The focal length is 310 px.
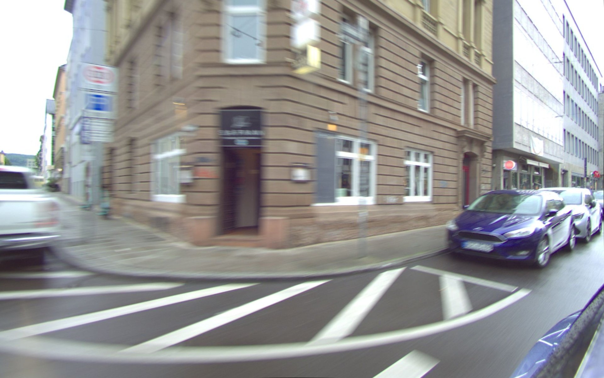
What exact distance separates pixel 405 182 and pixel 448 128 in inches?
104

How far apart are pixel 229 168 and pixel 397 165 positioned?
212 inches

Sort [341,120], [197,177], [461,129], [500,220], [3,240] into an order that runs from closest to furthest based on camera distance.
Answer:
[3,240] → [500,220] → [197,177] → [341,120] → [461,129]

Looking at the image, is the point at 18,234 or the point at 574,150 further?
the point at 574,150

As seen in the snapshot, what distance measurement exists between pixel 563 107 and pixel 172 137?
29766mm

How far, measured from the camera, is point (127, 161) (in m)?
12.1

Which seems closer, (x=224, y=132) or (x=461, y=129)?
(x=224, y=132)

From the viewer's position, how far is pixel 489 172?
14.9 meters

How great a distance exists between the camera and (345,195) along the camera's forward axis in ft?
27.9

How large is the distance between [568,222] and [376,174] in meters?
4.52

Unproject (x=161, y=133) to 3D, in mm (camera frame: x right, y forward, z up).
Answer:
(-3965, 9064, 1458)

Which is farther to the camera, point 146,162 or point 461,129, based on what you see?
point 461,129

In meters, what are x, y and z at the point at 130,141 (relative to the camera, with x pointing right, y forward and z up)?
(-6.48, 12.11, 1.65)

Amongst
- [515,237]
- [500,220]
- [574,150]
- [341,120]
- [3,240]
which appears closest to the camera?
[3,240]

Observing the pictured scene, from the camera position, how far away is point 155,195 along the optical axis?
31.9 feet

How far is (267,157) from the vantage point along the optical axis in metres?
7.04

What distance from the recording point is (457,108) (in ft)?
41.5

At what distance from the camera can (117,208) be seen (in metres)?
13.0

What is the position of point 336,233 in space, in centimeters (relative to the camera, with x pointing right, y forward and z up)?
(97, 786, -117)

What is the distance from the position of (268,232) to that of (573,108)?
36208mm

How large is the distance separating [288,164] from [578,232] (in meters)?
7.49

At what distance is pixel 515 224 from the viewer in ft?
19.7

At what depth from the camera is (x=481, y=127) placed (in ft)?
46.5
